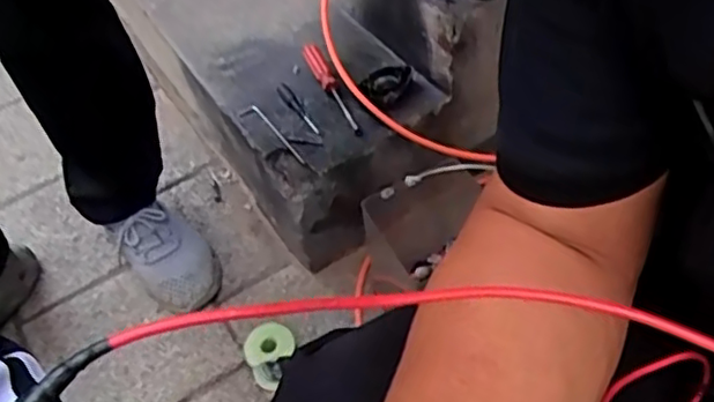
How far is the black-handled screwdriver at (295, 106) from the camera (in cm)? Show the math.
Opposite edges: (279, 85), (319, 135)
Actual size parallel to the image plane ≈ 8.8 cm
Apparent size = √((319 - 279)² + (135 - 85)²) = 64 px
Focal length ≈ 730 px
Depth = focal length · actual size / apparent size = 730 · 8.8 / 64 = 100.4 cm
